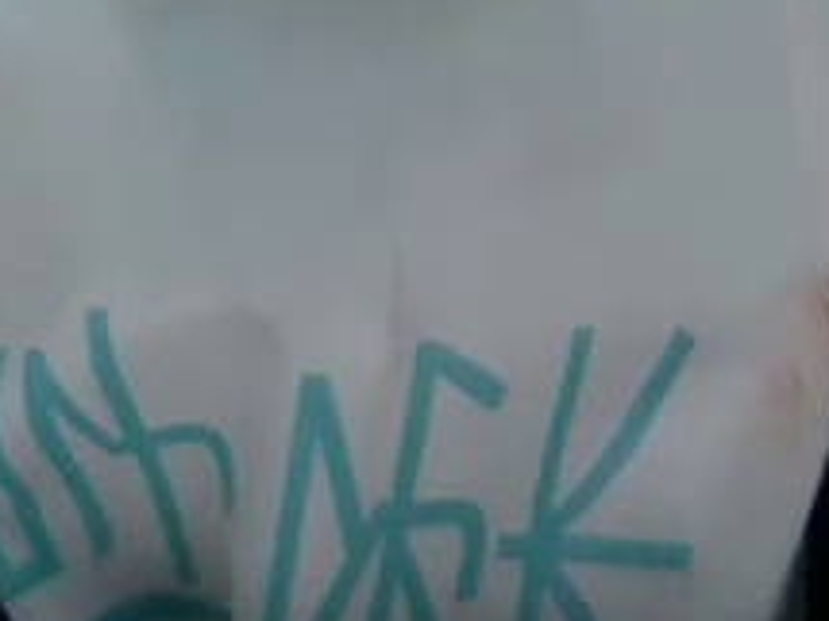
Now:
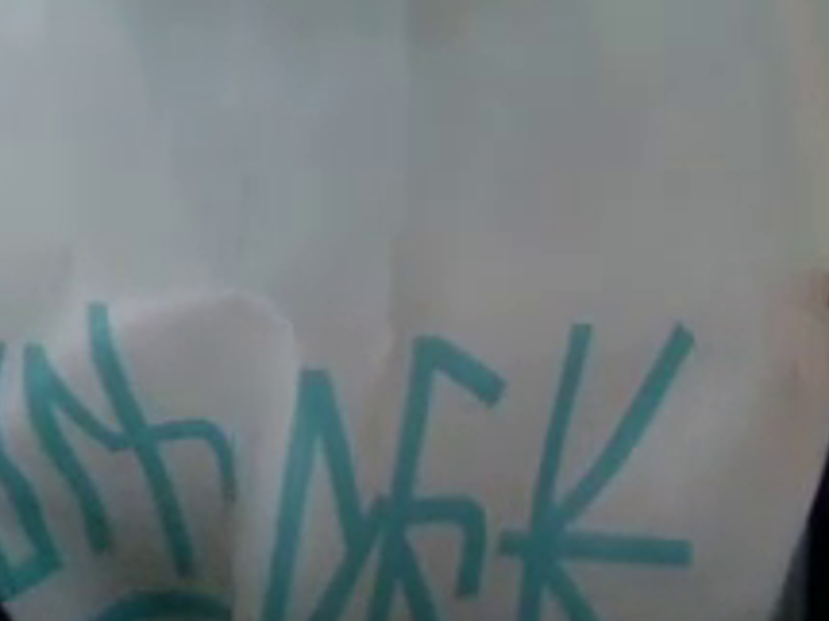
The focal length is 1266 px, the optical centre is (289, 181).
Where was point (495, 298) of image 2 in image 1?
moved
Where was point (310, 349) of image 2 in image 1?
moved
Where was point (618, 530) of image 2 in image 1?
moved
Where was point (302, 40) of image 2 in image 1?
moved
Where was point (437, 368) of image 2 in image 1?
moved
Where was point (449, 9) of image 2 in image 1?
moved
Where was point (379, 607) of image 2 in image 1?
moved
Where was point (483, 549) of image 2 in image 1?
moved
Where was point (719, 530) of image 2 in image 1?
moved
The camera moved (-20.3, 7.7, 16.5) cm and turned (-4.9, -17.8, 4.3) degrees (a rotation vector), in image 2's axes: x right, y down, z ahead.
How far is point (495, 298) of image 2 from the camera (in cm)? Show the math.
Match in image 1: it moved, so can't triangulate
Depth by eye ≈ 6.5 cm
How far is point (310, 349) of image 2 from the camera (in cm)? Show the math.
Match in image 1: it moved, so can't triangulate
Depth by eye ≈ 6.6 cm
